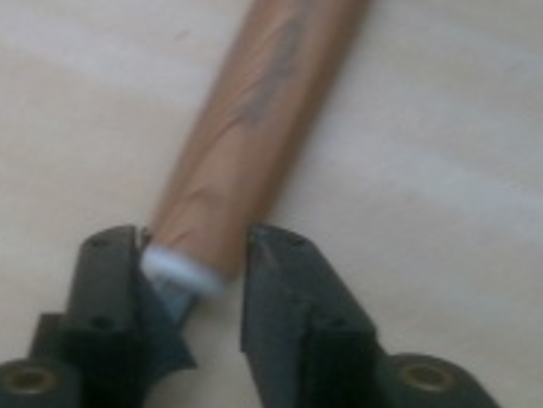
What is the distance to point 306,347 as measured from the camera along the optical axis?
7.8 centimetres

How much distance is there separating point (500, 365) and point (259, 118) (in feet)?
0.25

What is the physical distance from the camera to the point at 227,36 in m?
0.16

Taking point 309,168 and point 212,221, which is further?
point 309,168

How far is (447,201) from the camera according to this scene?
15.6cm

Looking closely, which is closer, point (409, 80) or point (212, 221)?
point (212, 221)

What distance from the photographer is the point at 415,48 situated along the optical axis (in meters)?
0.16

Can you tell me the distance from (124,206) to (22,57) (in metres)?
0.05

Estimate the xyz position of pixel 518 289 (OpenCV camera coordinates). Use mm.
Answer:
(53, 19, 154)

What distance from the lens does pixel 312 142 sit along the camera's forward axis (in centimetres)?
15.6

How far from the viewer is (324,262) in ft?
0.32

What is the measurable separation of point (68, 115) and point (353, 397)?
109mm

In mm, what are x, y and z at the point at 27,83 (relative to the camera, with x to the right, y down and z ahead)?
(-63, -31, 158)

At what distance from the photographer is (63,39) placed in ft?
0.52

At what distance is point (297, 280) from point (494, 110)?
0.291 ft

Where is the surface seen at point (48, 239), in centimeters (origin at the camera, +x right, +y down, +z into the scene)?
(-5.6, 0.9, 15.3)

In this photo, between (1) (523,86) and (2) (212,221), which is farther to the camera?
(1) (523,86)

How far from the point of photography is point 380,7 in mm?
161

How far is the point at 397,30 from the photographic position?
0.525ft

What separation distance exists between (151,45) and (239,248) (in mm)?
61
